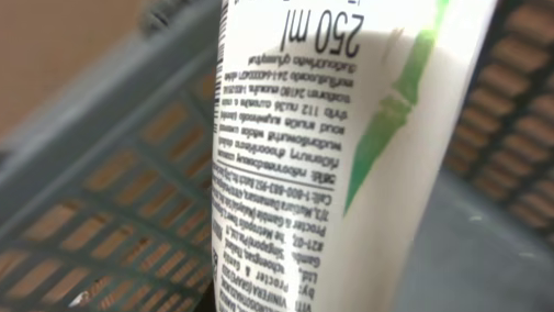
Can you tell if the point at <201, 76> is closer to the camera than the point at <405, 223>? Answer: No
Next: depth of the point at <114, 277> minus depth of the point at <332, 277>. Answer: 18.0 cm
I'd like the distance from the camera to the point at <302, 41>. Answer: 5.3 cm
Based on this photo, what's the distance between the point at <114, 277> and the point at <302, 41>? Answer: 23.5 cm
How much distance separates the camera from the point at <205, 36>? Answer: 16.3 cm
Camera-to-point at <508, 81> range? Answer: 22.1 cm
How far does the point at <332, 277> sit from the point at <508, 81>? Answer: 22.4 cm
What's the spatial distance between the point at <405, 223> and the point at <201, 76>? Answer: 14.4 cm
